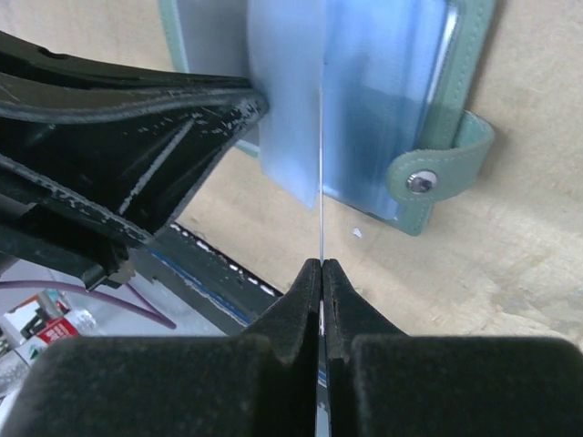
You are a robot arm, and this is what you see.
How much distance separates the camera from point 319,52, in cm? The depth of point 319,52 is 15.0 cm.
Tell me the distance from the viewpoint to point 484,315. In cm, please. In this image, the depth of point 484,315 is roughly 18.3 cm.
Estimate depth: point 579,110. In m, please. In camera coordinates, point 579,110 has a depth of 0.115 m.
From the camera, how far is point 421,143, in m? The distance between the lens and point 421,143 is 0.148 m.
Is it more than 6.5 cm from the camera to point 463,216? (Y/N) Y
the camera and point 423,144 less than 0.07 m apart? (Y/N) N
